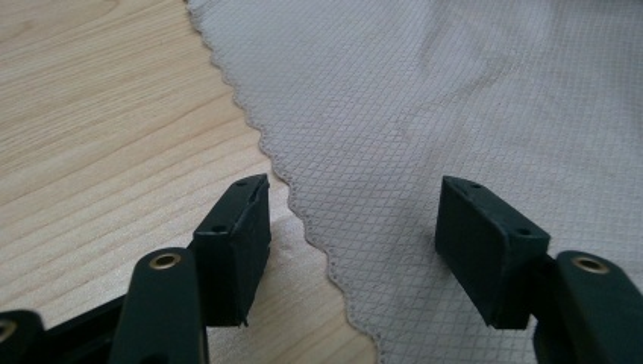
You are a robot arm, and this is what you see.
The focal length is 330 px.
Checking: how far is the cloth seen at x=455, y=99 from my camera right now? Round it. 5 inches
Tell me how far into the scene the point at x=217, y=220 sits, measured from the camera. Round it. 3 inches
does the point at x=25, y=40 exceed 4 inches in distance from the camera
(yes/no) yes
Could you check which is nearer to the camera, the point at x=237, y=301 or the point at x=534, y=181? the point at x=237, y=301
